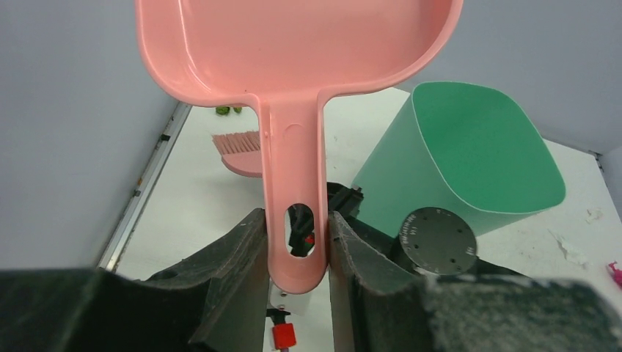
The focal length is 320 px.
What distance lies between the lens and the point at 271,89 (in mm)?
161

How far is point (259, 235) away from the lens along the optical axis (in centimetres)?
11.4

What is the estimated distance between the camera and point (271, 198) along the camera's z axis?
133mm

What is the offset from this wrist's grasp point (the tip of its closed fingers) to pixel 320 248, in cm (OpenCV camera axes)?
(0.8, 0.4, -5.5)

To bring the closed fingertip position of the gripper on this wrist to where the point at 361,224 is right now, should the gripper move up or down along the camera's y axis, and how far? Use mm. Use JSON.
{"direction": "down", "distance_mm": 29}

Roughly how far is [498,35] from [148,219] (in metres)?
0.801

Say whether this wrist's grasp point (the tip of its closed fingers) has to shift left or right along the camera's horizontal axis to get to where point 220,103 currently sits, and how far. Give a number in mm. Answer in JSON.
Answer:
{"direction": "left", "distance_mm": 35}

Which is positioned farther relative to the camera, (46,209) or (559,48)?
(559,48)

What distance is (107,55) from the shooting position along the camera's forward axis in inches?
14.92

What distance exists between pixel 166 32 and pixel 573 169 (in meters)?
1.079

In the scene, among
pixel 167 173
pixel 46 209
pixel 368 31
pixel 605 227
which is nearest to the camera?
pixel 368 31

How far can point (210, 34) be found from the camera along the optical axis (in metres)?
0.165

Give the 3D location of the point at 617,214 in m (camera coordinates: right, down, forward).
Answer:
(0.816, 0.091, 0.829)

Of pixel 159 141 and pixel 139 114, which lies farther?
pixel 159 141

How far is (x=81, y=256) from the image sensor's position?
0.459 m

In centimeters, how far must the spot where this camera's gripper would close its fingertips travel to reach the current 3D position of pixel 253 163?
28.5

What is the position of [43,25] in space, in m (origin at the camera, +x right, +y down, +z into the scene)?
(-0.231, -0.135, 0.273)

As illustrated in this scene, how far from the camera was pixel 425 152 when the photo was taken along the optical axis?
393mm

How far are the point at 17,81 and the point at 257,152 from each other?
252mm

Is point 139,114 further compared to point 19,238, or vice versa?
point 139,114

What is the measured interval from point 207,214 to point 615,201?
1.095 m

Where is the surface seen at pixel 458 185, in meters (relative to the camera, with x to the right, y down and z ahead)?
(0.278, 0.010, 0.591)

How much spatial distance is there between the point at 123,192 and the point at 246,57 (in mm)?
478

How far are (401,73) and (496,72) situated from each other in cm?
81.2

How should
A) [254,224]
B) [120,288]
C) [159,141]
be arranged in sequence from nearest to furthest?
[120,288], [254,224], [159,141]

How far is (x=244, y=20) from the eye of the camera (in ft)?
0.530

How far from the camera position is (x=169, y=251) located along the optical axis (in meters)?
0.499
